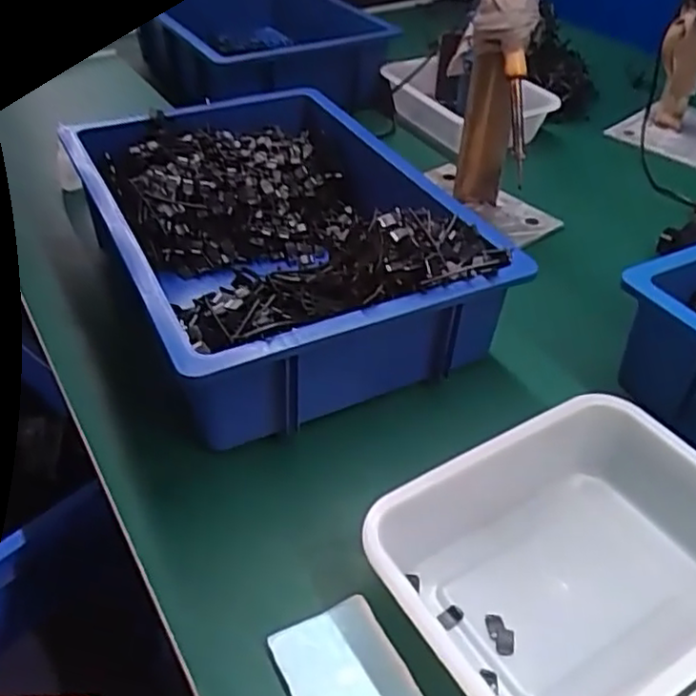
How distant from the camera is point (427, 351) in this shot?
1.917ft

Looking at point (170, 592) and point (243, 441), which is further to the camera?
point (243, 441)

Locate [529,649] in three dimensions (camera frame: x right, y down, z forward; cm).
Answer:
(11.9, 19.7, 44.8)

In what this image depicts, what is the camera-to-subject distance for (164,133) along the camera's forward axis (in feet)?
2.52

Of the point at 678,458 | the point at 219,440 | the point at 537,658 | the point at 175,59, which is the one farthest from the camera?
the point at 175,59

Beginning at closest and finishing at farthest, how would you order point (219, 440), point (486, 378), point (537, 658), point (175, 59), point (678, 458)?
point (537, 658), point (678, 458), point (219, 440), point (486, 378), point (175, 59)

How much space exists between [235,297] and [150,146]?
0.993ft

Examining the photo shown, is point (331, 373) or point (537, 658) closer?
point (537, 658)

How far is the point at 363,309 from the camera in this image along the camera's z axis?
1.734 feet

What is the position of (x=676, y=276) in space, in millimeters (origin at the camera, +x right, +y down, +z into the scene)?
(288, -63, 601)

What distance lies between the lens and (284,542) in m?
0.51

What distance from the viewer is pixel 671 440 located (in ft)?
1.66

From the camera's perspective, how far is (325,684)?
0.42 m

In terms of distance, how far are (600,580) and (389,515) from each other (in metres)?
0.16

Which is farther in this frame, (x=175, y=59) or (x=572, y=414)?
(x=175, y=59)

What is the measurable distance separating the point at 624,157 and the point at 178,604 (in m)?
0.92

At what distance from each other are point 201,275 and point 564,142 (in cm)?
65.7

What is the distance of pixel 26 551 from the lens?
700 mm

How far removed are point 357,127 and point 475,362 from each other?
12.45 inches

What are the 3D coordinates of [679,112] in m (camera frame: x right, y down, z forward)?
(0.511, -0.364, 1.057)

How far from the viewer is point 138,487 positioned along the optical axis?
0.53 m

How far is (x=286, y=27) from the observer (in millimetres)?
1402

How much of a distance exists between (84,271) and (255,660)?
0.50 metres
